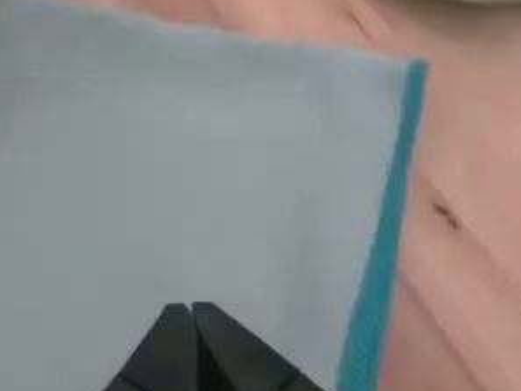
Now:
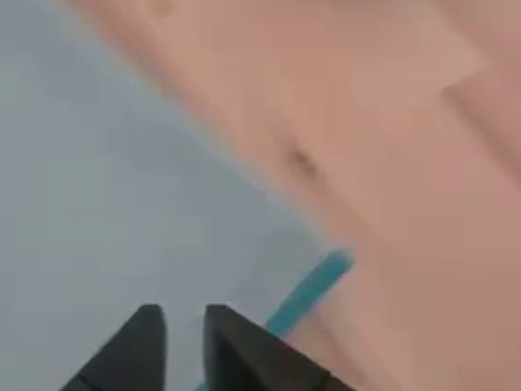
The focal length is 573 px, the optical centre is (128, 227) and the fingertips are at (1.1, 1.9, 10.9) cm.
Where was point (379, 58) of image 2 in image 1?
[519, 114]
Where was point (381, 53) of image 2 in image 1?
out of view
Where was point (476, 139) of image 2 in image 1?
out of view
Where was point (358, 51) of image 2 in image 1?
[498, 106]
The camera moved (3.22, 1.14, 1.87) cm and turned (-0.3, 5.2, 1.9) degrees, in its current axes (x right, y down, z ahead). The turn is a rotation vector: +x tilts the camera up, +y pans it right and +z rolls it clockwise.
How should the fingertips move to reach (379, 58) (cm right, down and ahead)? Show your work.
In image 1: (519, 114)
Lens distortion: small
With the camera's turn undone = (519, 114) rotated by (0.3, -5.2, -1.9) degrees = (444, 106)
Parallax in x = 444 − 379 = 65 px
Pixels from centre = 444 − 128 = 316 px
Depth = (focal length × move right − pixels from centre × move ahead) / parallax = (573 × 3.22 − 316 × 1.87) / 65 = (1845.06 − 590.92) / 65 = 1254.14 / 65 = 19.3 cm
Right of the camera = (x − centre x) × depth / focal length = (379 − 128) × 19.3 / 573 = 8.5 cm
Down from the camera = (y − centre y) × depth / focal length = (58 − 227) × 19.3 / 573 = -5.7 cm
Offset = (right, down, depth) − fingertips = (8.5, -5.7, 19.3) − (1.1, 1.9, 10.9) = (7.4, -7.6, 8.4) cm
Is that point where the fingertips would close? no
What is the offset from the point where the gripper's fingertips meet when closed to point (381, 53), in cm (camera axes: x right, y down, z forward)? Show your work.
In image 1: out of view, so can't triangulate
Depth by eye ≈ 18.8 cm
Right of the camera = (x − centre x) × depth / focal length = (381 − 128) × 18.8 / 573 = 8.3 cm
Down from the camera = (y − centre y) × depth / focal length = (53 − 227) × 18.8 / 573 = -5.7 cm
Offset = (right, down, depth) − fingertips = (8.3, -5.7, 18.8) − (1.1, 1.9, 10.9) = (7.2, -7.6, 7.9) cm
Is that point where the fingertips would close? no
